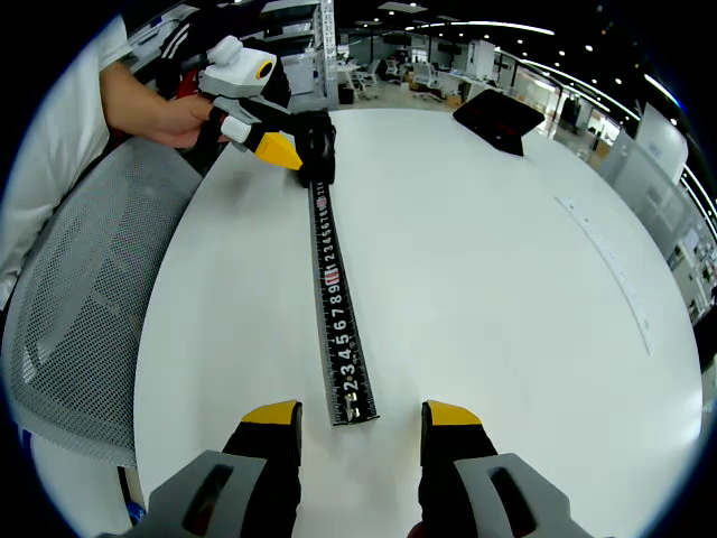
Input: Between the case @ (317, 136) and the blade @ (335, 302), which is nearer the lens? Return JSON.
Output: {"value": "blade"}
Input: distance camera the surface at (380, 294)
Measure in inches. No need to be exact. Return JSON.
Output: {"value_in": 7}
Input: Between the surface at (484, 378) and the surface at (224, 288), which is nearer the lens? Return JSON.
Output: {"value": "surface at (484, 378)"}
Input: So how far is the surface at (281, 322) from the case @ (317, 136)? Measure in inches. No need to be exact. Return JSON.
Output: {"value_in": 8}
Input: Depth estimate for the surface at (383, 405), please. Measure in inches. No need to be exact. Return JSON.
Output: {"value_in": 5}
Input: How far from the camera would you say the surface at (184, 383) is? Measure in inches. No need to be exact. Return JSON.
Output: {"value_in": 5}
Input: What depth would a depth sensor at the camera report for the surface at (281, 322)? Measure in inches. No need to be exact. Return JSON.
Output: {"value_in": 6}
